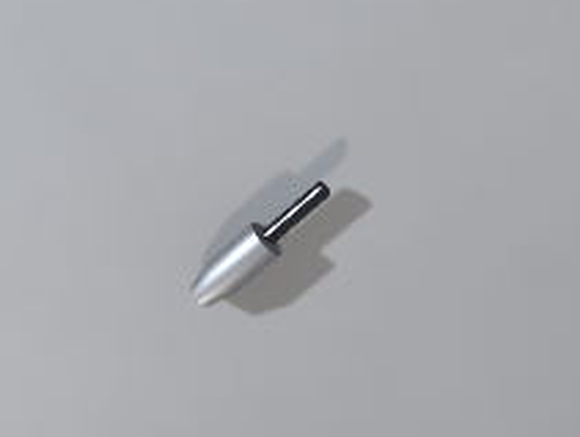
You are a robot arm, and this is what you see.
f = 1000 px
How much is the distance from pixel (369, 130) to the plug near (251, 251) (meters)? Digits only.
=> 0.037
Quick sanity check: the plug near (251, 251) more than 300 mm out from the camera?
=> No.
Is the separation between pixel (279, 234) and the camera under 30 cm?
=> Yes.
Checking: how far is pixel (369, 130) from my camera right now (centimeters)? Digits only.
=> 21.7
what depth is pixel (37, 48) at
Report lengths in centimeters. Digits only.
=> 20.9
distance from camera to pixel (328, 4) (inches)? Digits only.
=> 8.1
